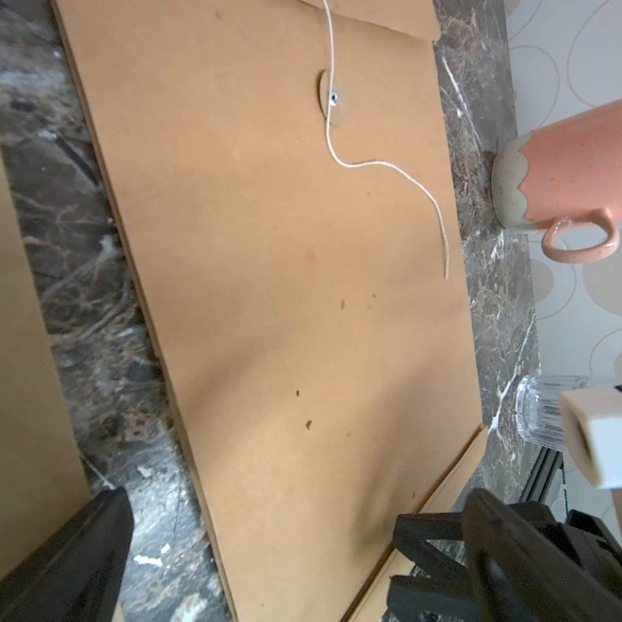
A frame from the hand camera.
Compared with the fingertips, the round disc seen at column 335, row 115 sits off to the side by 22 millimeters to the right.
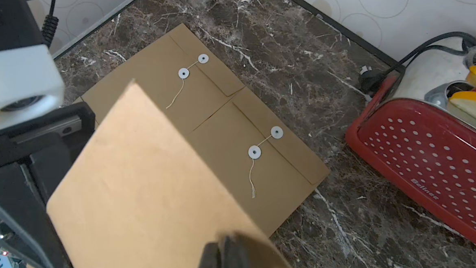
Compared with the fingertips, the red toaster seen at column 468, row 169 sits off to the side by 317 millimeters to the right.
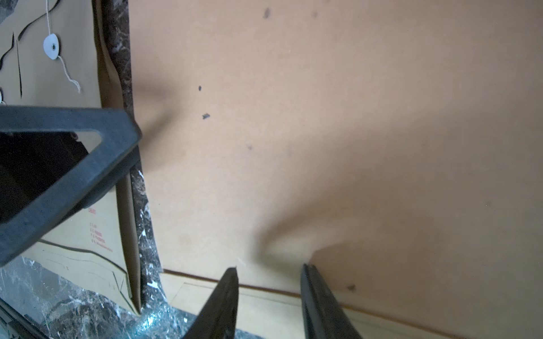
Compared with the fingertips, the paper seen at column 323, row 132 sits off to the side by 23 millimeters to the right.
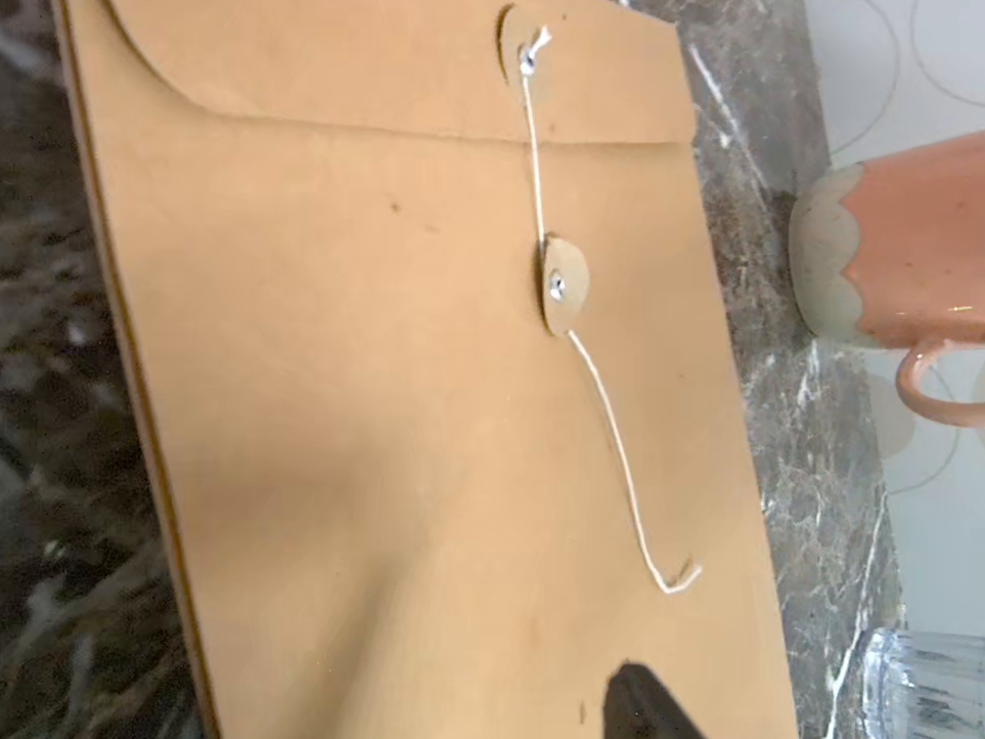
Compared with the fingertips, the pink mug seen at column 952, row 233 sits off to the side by 228 millimeters to the right.
